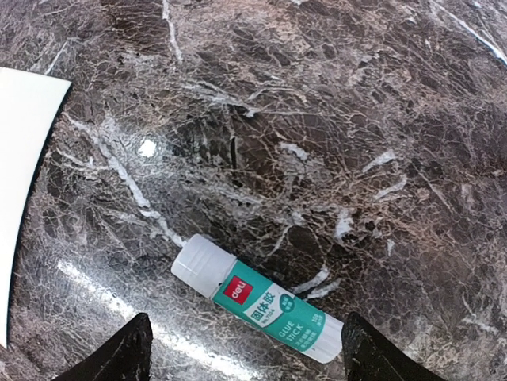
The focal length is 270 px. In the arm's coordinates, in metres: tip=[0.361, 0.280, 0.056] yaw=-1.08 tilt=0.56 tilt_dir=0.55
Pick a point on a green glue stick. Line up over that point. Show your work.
Green glue stick: pixel (204, 266)
Where the gripper would land: (248, 312)
Offset right in the picture ≈ -0.020 m
Offset up in the picture ≈ 0.021 m
Picture right, in the arm's axes = (cos(yaw), sin(yaw)) = (cos(-1.08), sin(-1.08)) = (0.471, -0.882)
Picture up, in the arm's axes = (-sin(yaw), cos(yaw)) = (0.882, 0.471)
Move = offset right * picture right + offset up * picture up = -0.020 * (0.471, -0.882) + 0.021 * (0.882, 0.471) = (0.009, 0.028) m
Goal = tip + move = (0.361, 0.280) + (0.009, 0.028) = (0.370, 0.308) m
Length of the move = sqrt(0.009^2 + 0.028^2) = 0.029 m
Lined up before moving (within 0.02 m)? 0.029 >= 0.02, so no
